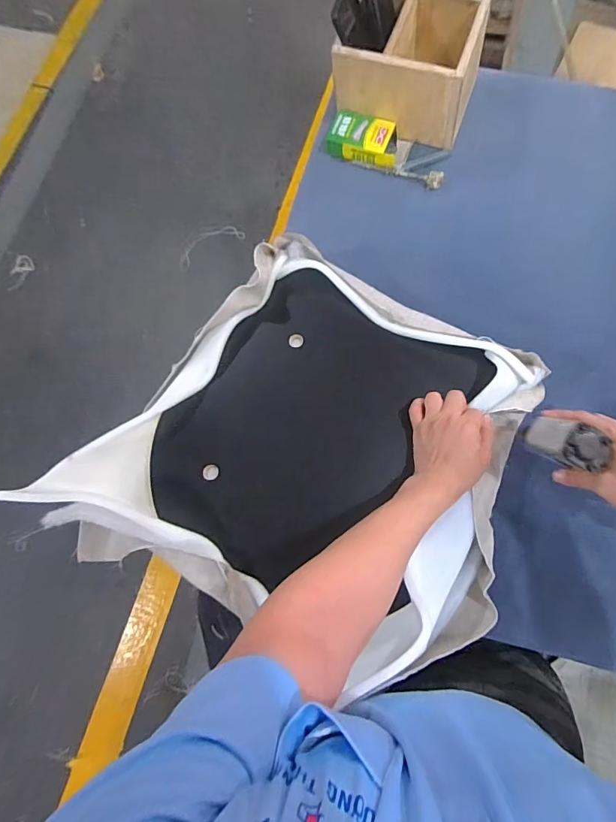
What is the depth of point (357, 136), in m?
0.764
